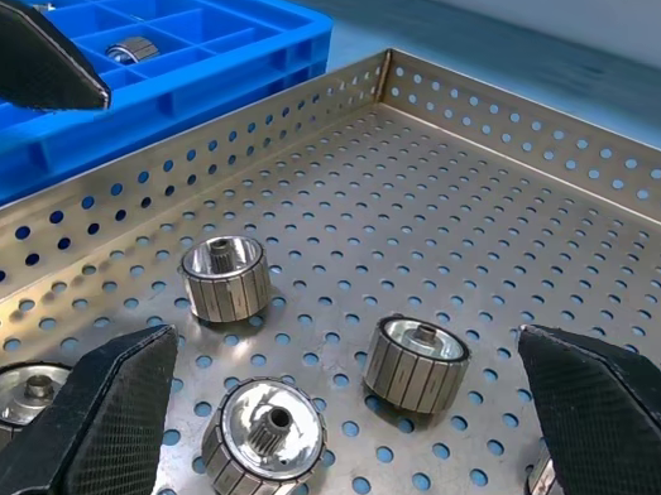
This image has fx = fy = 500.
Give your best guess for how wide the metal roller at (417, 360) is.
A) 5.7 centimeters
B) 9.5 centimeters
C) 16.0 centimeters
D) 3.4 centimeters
D) 3.4 centimeters

